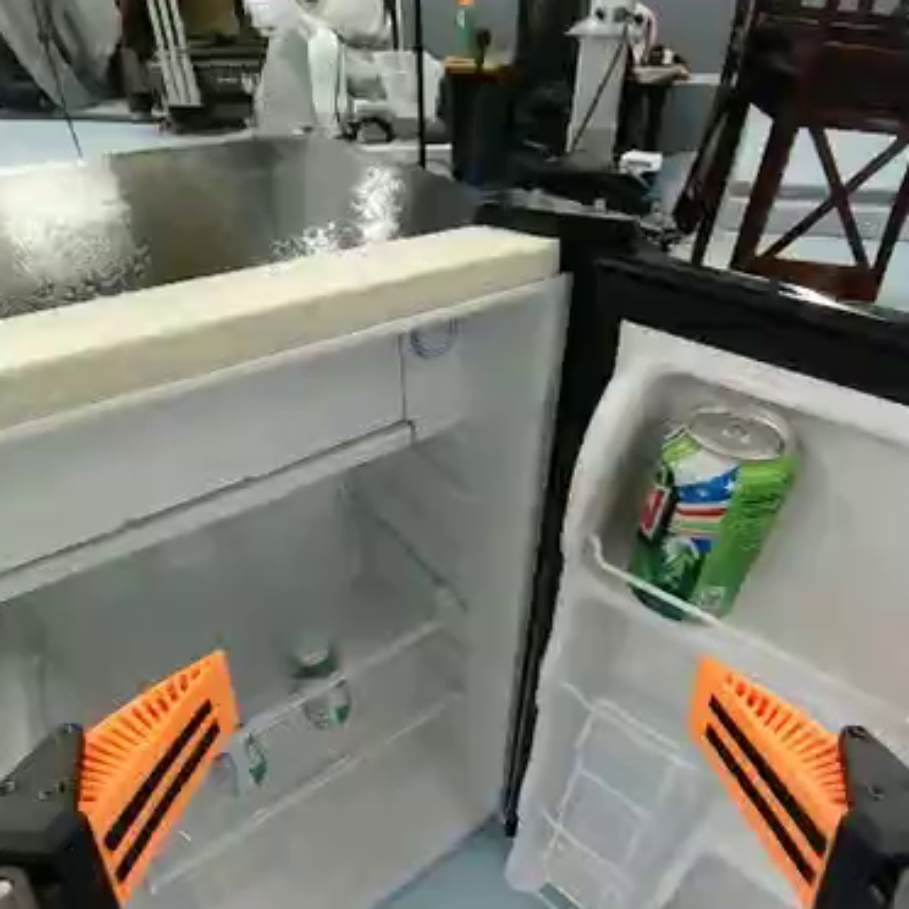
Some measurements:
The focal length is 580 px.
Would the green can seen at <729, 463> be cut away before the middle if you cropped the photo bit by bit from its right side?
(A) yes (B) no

A

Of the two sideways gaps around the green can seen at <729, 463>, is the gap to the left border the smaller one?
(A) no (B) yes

A

